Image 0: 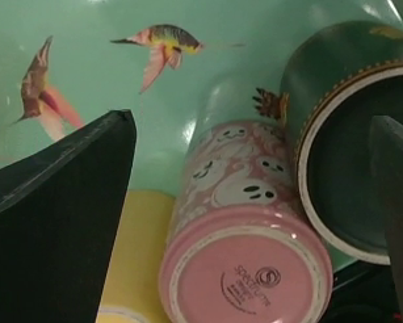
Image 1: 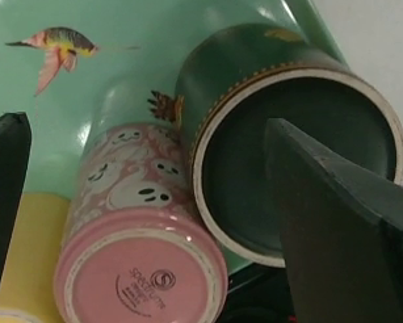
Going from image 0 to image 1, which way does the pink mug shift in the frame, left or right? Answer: left
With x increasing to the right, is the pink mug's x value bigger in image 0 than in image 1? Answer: yes
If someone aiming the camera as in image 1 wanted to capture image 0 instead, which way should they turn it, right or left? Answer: left
